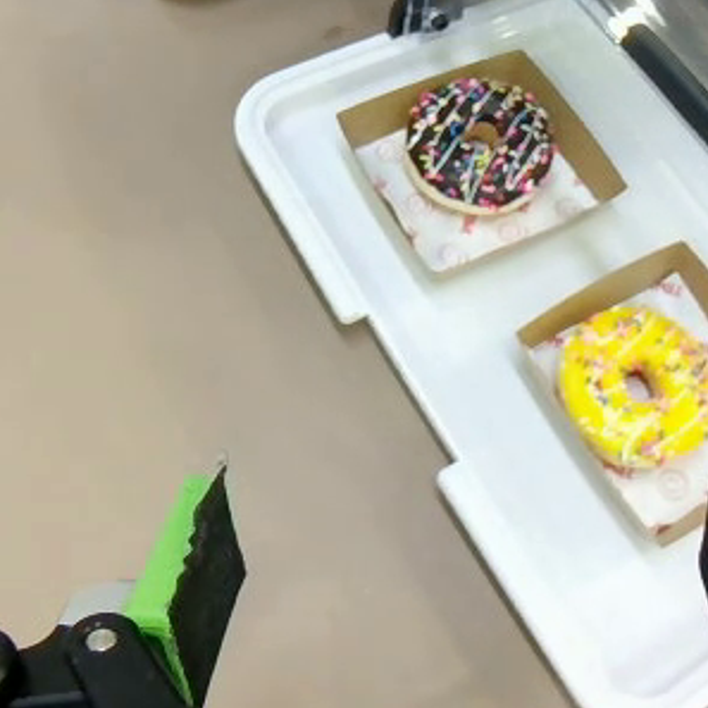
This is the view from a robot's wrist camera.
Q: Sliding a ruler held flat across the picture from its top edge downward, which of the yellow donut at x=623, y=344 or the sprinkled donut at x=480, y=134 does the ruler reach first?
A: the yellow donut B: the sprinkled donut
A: B
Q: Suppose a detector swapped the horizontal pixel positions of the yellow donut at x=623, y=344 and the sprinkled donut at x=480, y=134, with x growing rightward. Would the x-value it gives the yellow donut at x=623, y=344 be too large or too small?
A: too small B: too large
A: A
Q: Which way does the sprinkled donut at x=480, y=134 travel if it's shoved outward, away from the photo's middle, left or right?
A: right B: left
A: A
